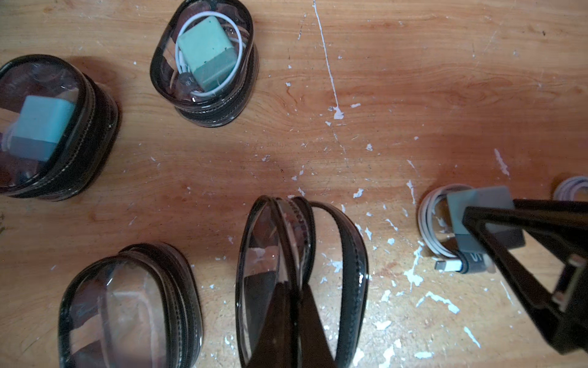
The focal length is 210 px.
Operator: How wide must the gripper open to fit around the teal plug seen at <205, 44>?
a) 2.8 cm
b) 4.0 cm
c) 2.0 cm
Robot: b)
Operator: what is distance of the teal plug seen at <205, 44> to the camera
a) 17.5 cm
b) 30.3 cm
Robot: a)
